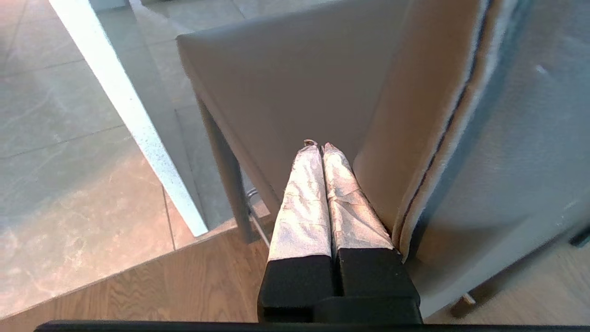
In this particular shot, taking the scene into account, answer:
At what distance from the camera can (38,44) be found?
1.594 m

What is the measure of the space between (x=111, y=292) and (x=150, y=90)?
903 mm

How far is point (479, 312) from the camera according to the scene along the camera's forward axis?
750mm

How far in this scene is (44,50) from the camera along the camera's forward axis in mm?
1559

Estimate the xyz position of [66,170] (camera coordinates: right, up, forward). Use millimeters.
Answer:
(-808, -1, 1020)

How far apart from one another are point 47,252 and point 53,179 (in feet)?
0.967

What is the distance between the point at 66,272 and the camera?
0.782 meters

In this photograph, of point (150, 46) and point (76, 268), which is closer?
point (76, 268)

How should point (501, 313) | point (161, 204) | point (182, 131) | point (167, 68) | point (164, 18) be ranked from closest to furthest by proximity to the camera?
point (501, 313) < point (161, 204) < point (182, 131) < point (167, 68) < point (164, 18)

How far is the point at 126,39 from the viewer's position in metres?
1.662

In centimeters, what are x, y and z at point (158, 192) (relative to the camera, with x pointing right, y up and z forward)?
(-45.6, -7.1, 96.6)

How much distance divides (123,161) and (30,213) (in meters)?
0.301

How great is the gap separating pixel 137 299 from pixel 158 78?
1036 mm

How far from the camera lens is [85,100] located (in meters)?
1.282

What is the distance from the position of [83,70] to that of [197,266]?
1248 millimetres

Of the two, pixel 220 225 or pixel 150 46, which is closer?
pixel 220 225

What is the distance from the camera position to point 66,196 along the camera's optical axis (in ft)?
3.107

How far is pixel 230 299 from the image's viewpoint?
2.445 ft

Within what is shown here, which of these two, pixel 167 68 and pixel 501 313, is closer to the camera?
pixel 501 313

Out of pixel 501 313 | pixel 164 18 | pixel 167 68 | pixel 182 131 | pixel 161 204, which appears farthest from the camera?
pixel 164 18

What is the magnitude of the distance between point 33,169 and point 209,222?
688 millimetres

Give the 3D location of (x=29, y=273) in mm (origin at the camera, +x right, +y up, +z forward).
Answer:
(-717, -273, 779)

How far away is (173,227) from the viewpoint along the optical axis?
0.880m
